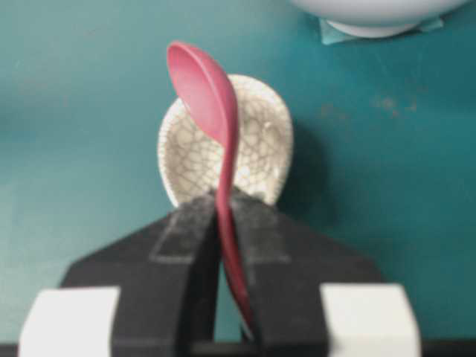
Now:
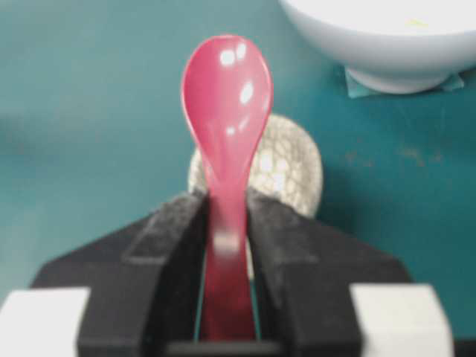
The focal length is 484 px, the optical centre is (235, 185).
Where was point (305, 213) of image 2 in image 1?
[276, 178]
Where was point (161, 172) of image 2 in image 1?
[134, 137]
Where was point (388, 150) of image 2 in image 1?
[363, 102]
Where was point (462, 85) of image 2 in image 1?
[441, 26]
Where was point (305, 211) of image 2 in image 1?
[277, 175]
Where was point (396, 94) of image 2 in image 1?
[372, 38]
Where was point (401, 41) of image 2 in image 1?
out of view
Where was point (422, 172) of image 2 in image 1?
[396, 124]
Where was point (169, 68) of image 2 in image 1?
[136, 19]
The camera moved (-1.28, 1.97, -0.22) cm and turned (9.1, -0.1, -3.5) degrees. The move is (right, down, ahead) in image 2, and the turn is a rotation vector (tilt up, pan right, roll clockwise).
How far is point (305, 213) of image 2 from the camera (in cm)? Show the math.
In image 1: (276, 178)
Lens distortion: small
Corrected for the turn = (276, 178) rotated by (-9.1, 0.1, 3.5) degrees = (275, 258)
Parallax in y = 258 - 213 = 45 px
Pixels from centre = 258 - 185 = 73 px
Depth = (focal length * move down - pixels from centre * move ahead) / parallax = (484 * 1.97 - 73 * (-0.22)) / 45 = (953.48 - (-16.06)) / 45 = 969.54 / 45 = 21.5 cm
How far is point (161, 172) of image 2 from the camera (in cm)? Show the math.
In image 1: (134, 137)
Lens distortion: small
Corrected for the turn = (134, 137) rotated by (-9.1, 0.1, 3.5) degrees = (136, 208)
Parallax in y = 208 - 172 = 36 px
Pixels from centre = 208 - 185 = 23 px
Depth = (focal length * move down - pixels from centre * move ahead) / parallax = (484 * 1.97 - 23 * (-0.22)) / 36 = (953.48 - (-5.06)) / 36 = 958.54 / 36 = 26.6 cm
